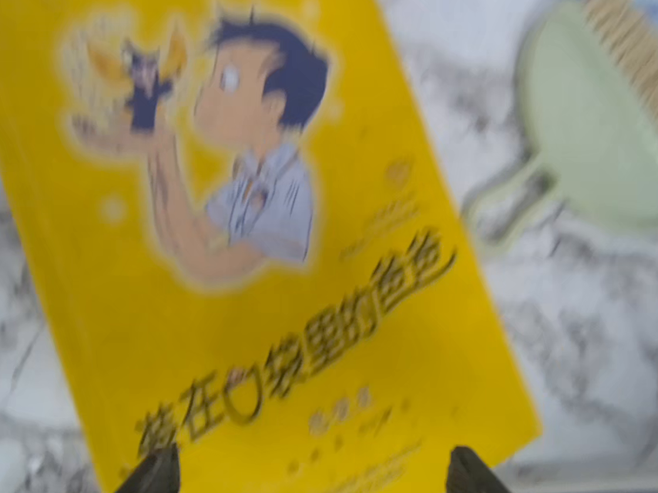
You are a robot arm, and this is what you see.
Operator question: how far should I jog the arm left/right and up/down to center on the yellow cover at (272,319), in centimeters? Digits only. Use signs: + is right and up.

[-1.0, +0.1]

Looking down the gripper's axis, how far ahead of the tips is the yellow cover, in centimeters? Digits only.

5.0

